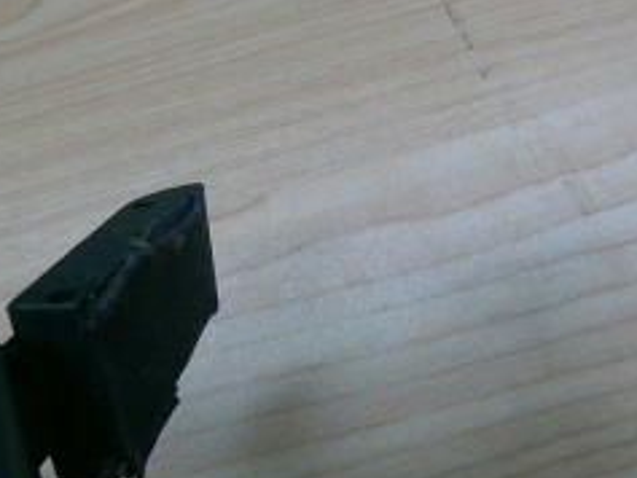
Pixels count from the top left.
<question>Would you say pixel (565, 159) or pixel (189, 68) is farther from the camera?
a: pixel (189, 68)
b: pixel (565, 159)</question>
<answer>a</answer>
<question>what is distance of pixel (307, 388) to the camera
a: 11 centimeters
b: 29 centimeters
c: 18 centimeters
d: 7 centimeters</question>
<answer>a</answer>
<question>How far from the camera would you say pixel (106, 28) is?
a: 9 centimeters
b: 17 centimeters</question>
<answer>b</answer>
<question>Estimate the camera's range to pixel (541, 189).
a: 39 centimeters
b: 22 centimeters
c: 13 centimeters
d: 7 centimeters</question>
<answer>c</answer>
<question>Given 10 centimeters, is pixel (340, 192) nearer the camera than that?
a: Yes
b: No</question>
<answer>b</answer>
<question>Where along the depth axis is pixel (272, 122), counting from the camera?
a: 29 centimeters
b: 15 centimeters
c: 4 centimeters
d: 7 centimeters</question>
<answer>b</answer>
